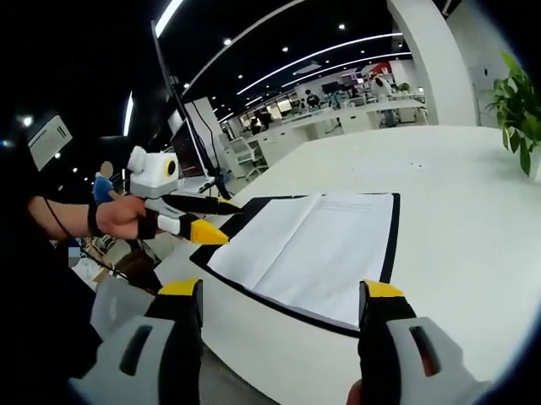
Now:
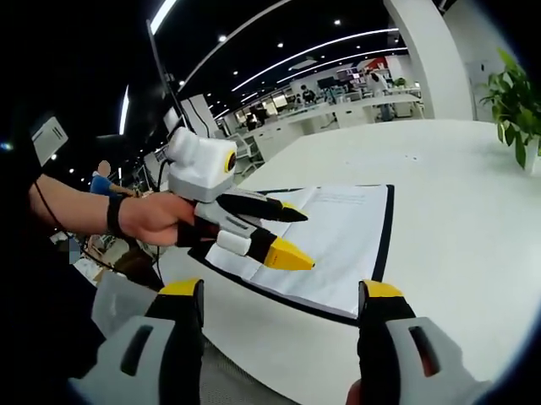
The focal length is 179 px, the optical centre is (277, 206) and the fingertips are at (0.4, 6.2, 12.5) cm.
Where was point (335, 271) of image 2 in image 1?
[339, 282]
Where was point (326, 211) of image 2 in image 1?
[331, 219]
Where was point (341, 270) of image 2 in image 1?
[346, 281]
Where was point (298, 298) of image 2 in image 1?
[302, 309]
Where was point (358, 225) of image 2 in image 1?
[364, 234]
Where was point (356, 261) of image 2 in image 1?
[361, 271]
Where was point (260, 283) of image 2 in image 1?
[263, 293]
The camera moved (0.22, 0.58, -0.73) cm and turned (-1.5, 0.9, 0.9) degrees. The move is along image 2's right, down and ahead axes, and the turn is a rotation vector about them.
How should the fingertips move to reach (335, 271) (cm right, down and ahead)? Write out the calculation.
In image 1: (339, 282)
Lens distortion: too large to triangulate
Estimated depth ≈ 23.4 cm
Right of the camera ≈ 8.2 cm
Down from the camera ≈ 9.2 cm
Offset = (right, down, depth) − fingertips = (8.2, 9.2, 23.4) − (0.4, 6.2, 12.5) = (7.8, 3.0, 10.9) cm
Between the fingers? no
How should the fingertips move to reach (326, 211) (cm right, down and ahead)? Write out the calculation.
In image 1: (331, 219)
Lens distortion: small
Corrected for the turn = (331, 219) rotated by (1.5, -0.9, -0.9) degrees = (328, 213)
Shift in x = 328 − 326 = 2 px, too small to triangulate
Estimated depth ≈ 36.5 cm
Right of the camera ≈ 10.3 cm
Down from the camera ≈ 1.0 cm
Offset = (right, down, depth) − fingertips = (10.3, 1.0, 36.5) − (0.4, 6.2, 12.5) = (9.9, -5.2, 24.0) cm
Between the fingers? no
